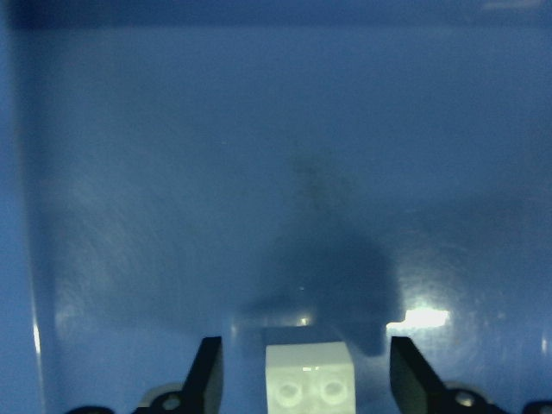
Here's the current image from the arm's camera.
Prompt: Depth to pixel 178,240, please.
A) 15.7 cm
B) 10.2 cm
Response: A) 15.7 cm

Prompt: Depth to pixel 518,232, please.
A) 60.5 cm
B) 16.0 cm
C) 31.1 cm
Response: B) 16.0 cm

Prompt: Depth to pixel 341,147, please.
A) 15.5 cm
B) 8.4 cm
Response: A) 15.5 cm

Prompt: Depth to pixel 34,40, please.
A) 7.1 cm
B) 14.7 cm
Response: B) 14.7 cm

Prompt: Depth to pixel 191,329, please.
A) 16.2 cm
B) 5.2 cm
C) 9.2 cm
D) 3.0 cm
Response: A) 16.2 cm

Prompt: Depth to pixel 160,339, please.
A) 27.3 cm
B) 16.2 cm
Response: B) 16.2 cm

